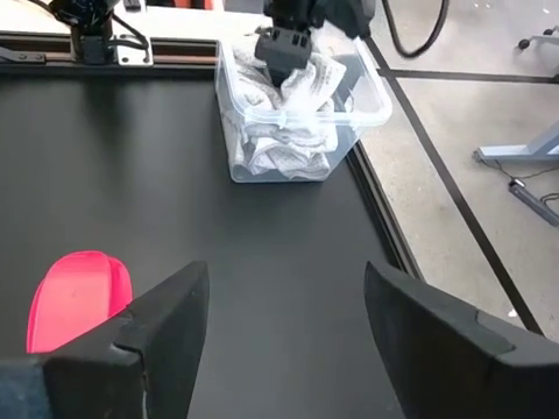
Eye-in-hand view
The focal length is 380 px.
<question>Quick one: how much further out is pixel (290, 263) than pixel (87, 249) in m?</question>
<answer>0.066 metres</answer>
<question>Tell me the distance from the viewpoint to pixel (115, 85). I need it in m.</question>
<answer>0.546 metres</answer>
<question>How far is pixel (5, 169) located from pixel (397, 240) in m?</question>
<answer>0.507 metres</answer>
